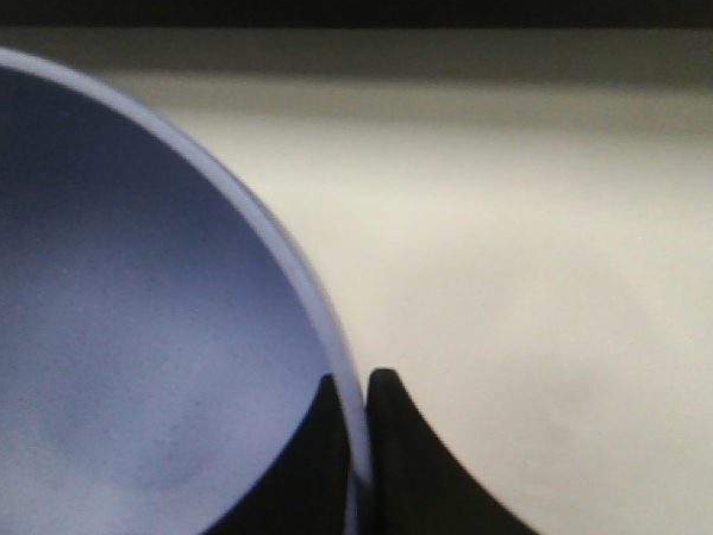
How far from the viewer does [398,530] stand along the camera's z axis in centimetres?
6.6

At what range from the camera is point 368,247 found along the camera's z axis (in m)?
0.347

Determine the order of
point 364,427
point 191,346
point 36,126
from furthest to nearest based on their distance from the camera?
1. point 191,346
2. point 36,126
3. point 364,427

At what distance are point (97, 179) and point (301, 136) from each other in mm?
208

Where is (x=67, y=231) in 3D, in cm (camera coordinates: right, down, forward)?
(-7.0, -0.9, 14.4)

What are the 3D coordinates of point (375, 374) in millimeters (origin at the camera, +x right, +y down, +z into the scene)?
(4, 21, 113)

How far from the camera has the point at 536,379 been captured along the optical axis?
34.9 cm

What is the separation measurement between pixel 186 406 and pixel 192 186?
57 millimetres

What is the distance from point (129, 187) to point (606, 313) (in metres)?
0.272

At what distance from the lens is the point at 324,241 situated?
0.353 meters

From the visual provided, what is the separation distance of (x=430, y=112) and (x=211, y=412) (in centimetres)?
21.6

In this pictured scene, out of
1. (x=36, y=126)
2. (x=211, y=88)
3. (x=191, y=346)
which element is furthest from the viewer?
(x=211, y=88)

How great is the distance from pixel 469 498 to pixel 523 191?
0.858 ft

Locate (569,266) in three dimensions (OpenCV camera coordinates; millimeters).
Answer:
(117, -1, 320)

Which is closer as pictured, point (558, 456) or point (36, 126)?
point (36, 126)

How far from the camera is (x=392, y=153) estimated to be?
324 millimetres

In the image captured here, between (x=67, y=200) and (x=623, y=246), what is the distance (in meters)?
0.270

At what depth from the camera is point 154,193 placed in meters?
0.136

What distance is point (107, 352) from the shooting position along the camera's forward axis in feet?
0.499

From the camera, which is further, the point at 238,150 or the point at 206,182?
the point at 238,150

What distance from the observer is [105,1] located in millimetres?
266

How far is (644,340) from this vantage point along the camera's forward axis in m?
0.324

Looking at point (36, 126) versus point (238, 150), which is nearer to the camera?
point (36, 126)
